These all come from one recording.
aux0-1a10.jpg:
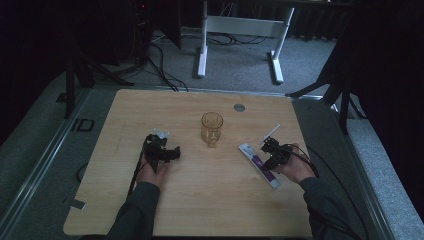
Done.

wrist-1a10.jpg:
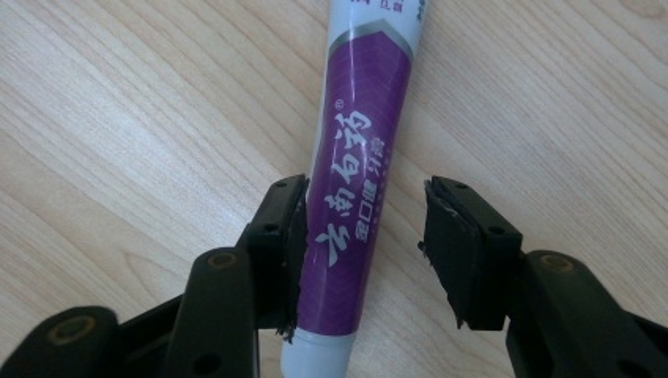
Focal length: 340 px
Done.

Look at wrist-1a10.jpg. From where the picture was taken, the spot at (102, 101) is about 13.9 cm away.
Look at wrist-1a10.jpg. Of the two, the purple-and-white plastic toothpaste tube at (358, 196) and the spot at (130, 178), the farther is the spot at (130, 178).
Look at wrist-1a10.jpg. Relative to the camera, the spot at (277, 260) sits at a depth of 7.5 cm.
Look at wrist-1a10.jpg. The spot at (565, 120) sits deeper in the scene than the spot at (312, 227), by 2.3 cm.
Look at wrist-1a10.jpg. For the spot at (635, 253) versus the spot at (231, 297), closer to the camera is the spot at (231, 297).
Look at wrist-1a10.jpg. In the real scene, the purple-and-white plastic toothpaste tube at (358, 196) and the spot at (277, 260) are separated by 5.1 cm, point to point.
